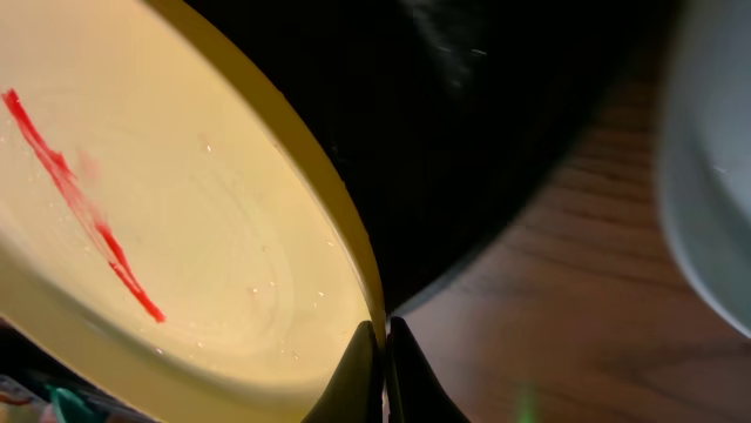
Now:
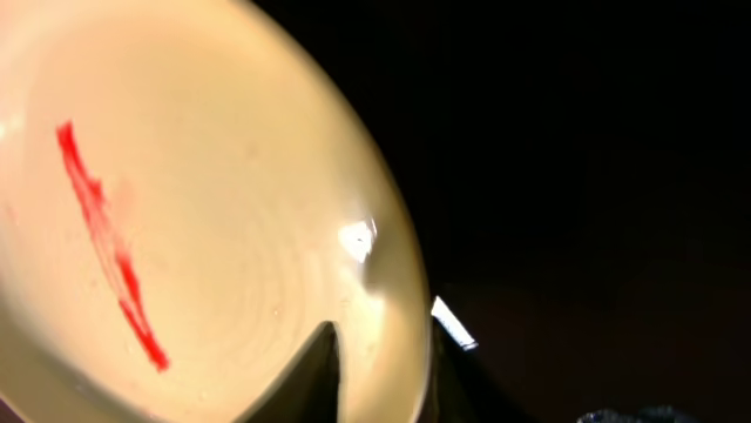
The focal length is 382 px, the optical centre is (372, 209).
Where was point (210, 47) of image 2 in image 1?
out of view
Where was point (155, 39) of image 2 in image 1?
out of view
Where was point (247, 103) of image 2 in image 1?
out of view
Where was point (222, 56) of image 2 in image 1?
out of view
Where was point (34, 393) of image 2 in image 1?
out of view
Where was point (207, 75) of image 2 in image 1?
out of view
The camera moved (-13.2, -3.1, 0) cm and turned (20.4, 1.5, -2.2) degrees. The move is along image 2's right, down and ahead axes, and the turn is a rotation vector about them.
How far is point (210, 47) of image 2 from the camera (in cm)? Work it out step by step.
In image 1: out of view, so can't triangulate
Depth by eye ≈ 10.0 cm
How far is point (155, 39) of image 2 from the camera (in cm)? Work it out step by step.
In image 1: out of view, so can't triangulate
Depth by eye ≈ 10.4 cm
